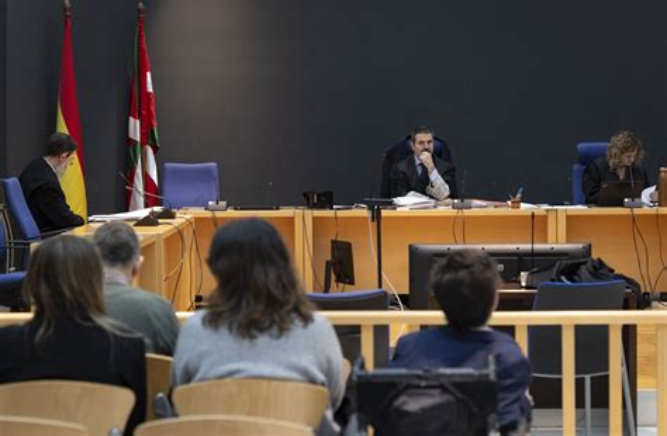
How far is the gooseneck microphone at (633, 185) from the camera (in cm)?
834.4
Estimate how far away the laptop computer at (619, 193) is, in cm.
840.6
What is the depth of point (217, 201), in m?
8.50
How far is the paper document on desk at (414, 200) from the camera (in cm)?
848.4
